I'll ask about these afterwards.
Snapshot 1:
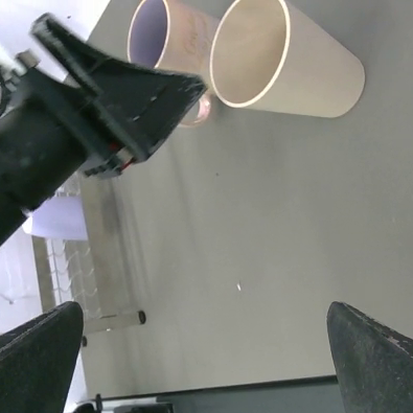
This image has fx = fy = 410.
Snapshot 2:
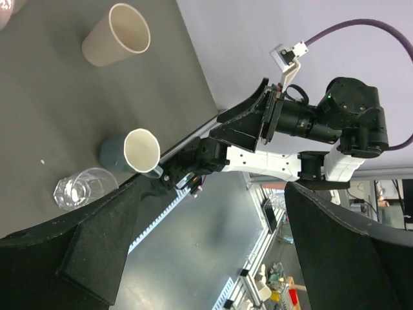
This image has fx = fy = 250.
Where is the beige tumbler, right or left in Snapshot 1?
Right

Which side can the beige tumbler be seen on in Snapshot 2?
Left

